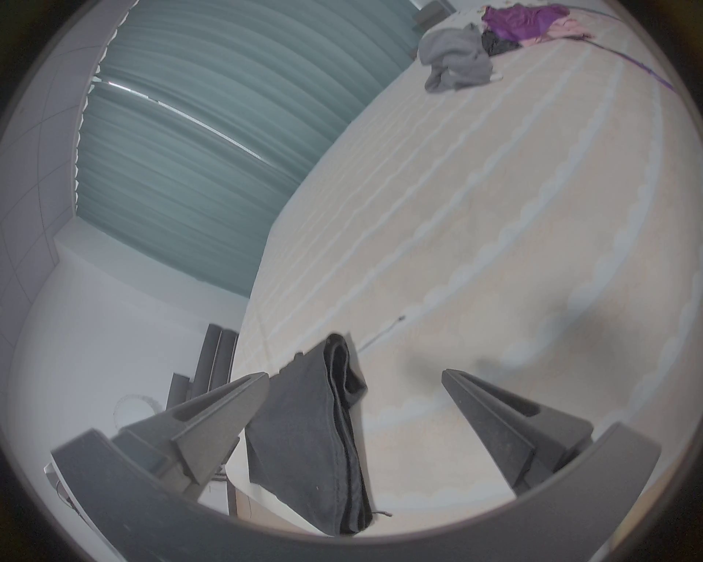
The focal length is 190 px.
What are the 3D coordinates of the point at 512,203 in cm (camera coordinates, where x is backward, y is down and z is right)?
(-12.9, -6.9, 14.3)

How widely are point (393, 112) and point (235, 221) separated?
1.632m

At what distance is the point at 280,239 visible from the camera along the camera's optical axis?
820mm

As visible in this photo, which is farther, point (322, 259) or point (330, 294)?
point (322, 259)

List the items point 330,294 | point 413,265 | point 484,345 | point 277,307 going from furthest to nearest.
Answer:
1. point 277,307
2. point 330,294
3. point 413,265
4. point 484,345

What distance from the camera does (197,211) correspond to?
138.2 centimetres

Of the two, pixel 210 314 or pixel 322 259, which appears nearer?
pixel 322 259

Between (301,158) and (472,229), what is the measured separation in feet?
5.025

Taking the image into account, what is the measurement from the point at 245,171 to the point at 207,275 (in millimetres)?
1356

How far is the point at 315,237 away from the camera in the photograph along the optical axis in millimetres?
454

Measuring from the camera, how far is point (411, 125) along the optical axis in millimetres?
326

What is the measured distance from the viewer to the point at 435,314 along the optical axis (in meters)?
0.155

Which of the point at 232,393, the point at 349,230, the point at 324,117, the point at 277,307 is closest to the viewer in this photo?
the point at 232,393

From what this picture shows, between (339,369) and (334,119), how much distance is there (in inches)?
61.69

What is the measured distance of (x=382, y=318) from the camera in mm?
199

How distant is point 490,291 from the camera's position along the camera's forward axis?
0.126 metres

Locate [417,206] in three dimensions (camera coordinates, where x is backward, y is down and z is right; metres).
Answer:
(-0.223, -0.094, 0.084)

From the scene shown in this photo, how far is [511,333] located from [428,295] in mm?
78

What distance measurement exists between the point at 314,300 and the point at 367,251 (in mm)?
132

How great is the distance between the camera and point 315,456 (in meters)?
0.162

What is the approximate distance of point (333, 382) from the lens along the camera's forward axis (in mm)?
186

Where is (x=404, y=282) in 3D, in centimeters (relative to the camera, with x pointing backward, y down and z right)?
(-19.5, 0.1, 5.6)

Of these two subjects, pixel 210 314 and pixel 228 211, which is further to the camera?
pixel 210 314
